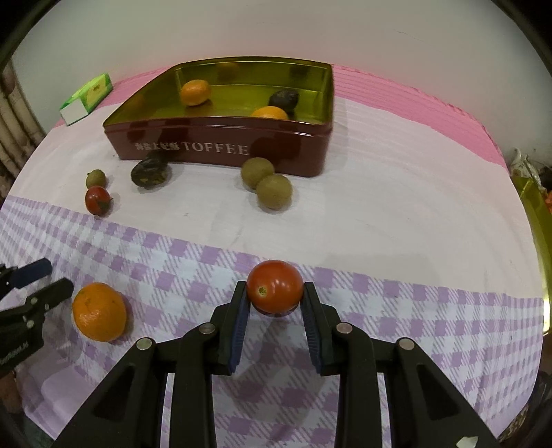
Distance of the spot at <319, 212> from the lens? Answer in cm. around 15.5 cm
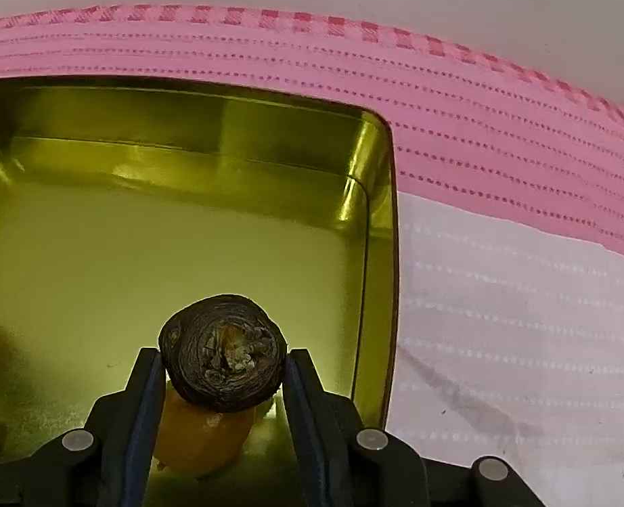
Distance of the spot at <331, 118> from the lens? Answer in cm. around 17.9 cm
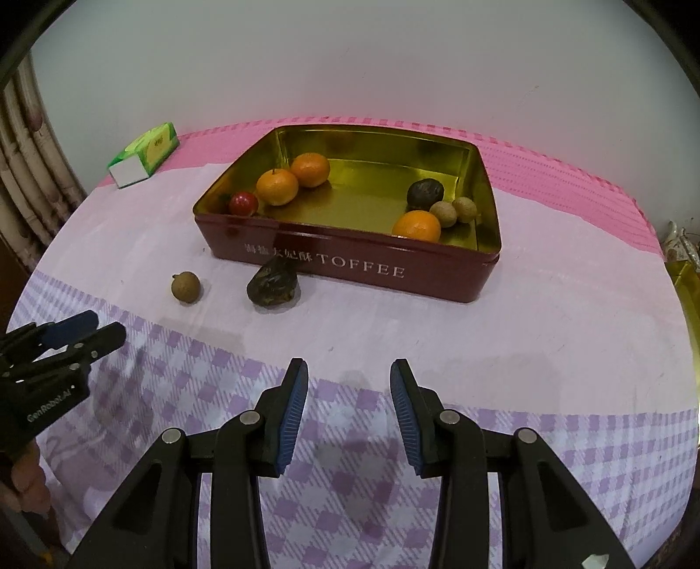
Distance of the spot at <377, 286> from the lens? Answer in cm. around 19.7 cm
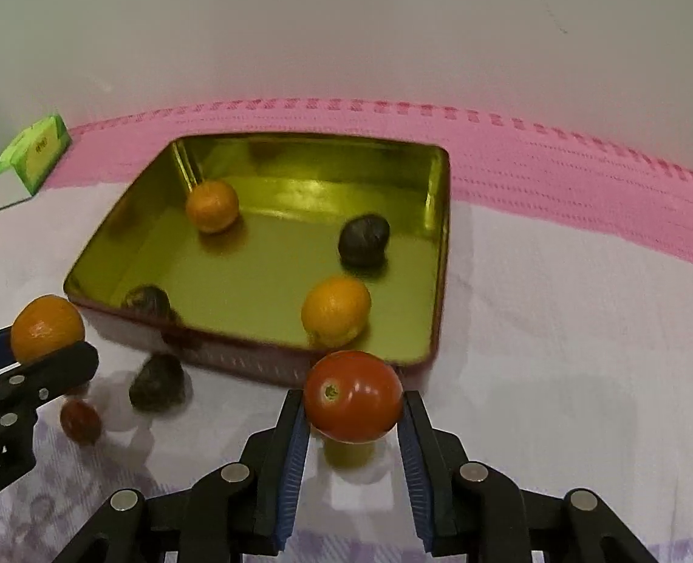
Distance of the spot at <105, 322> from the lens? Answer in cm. around 19.0 cm
